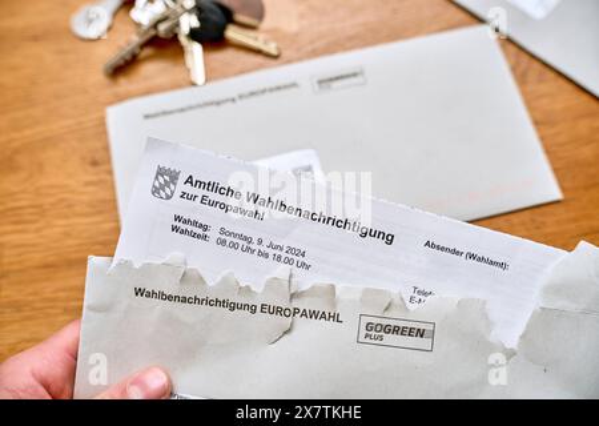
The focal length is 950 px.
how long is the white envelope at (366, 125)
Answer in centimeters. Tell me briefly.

20.5 centimeters end to end.

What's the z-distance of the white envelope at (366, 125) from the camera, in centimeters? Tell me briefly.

Roughly 45.4 centimeters.

